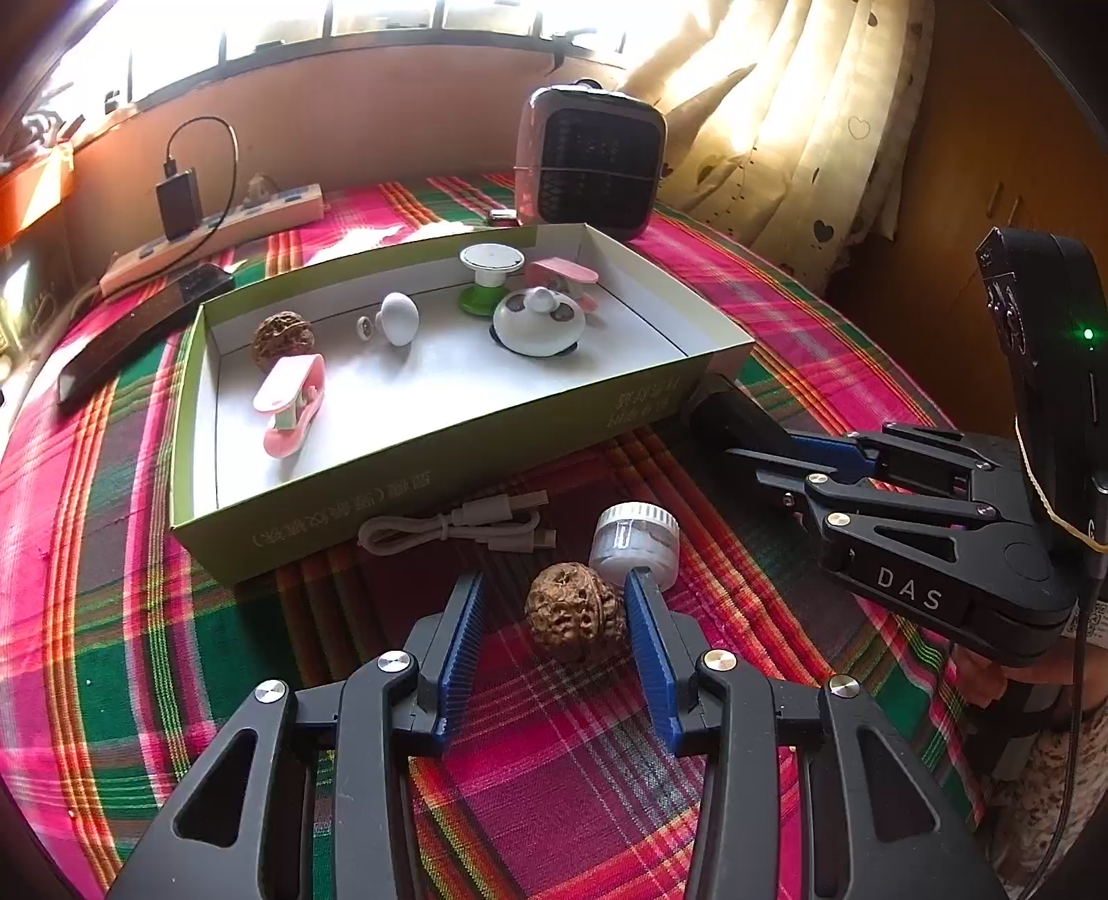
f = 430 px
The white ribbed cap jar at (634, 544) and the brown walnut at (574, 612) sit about 27 millimetres from each other.
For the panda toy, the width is 44 millimetres.
